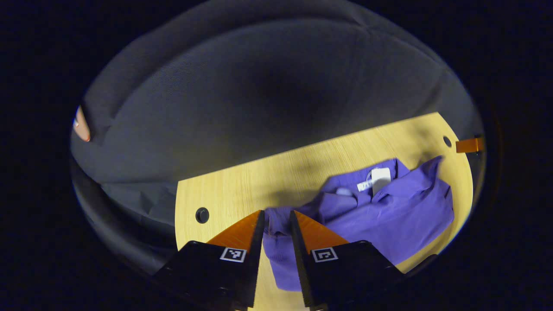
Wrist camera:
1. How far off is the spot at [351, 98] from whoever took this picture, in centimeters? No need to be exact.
roughly 18 cm
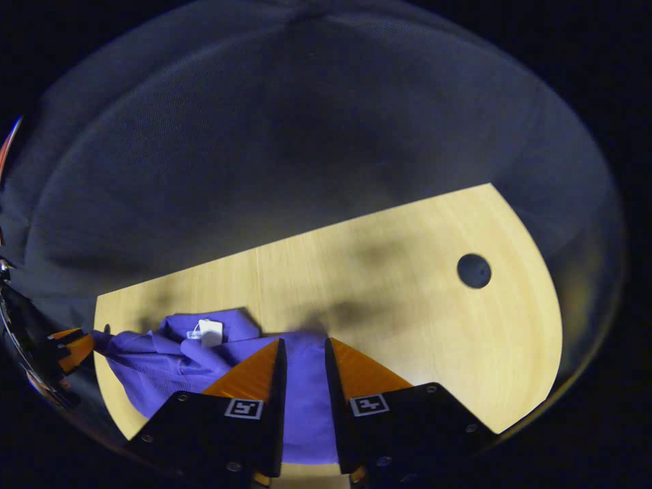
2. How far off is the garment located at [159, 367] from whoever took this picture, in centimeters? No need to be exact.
roughly 21 cm
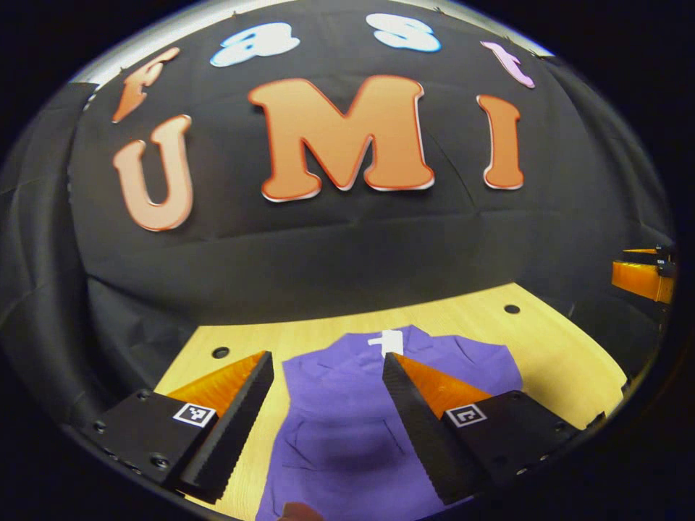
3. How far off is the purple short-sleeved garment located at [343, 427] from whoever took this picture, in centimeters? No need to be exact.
roughly 31 cm
